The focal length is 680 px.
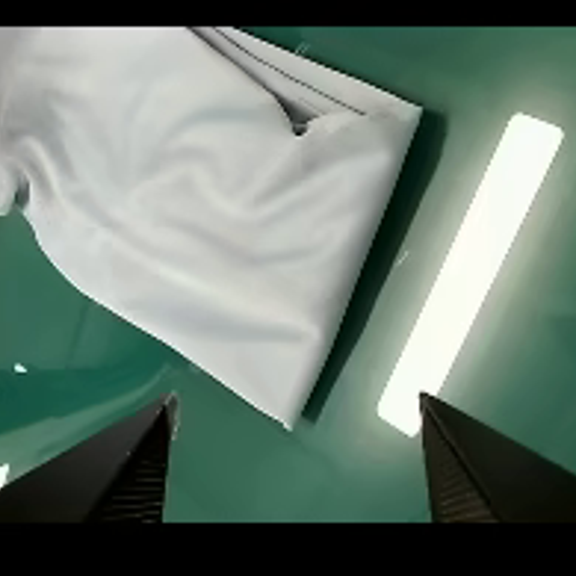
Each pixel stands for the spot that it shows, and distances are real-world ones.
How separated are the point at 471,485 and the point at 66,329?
0.309m

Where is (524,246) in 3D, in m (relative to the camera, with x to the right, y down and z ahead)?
(0.084, -0.015, 0.245)

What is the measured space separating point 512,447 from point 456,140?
152 millimetres

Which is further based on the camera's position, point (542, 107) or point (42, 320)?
point (42, 320)

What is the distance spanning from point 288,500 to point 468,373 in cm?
10.7

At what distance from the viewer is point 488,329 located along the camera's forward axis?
0.832ft

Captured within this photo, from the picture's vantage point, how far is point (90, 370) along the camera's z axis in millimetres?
381

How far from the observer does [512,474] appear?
119 millimetres

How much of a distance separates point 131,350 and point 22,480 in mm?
247

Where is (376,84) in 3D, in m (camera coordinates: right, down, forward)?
(0.035, -0.081, 0.273)

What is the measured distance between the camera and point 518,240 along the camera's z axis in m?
0.246

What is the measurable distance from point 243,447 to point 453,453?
197 millimetres

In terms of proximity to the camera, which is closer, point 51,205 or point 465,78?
point 465,78

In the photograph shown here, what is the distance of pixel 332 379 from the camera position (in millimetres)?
292

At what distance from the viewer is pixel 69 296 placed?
1.272 ft

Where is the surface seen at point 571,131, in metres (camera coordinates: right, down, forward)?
(0.095, -0.052, 0.234)

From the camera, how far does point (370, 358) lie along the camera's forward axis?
0.920ft

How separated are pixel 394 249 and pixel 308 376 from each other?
2.50 inches

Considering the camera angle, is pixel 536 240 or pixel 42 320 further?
pixel 42 320

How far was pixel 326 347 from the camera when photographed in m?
0.281

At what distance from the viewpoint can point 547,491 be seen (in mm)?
112
